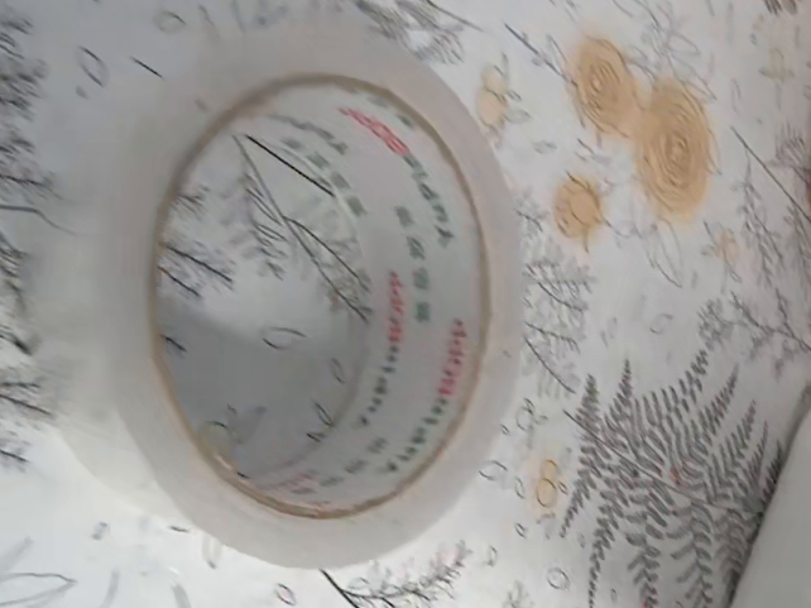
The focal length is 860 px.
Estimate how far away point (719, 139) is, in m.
0.315
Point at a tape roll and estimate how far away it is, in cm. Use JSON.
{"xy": [287, 333], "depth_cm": 20.9}
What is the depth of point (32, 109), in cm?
17.2
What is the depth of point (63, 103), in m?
0.175
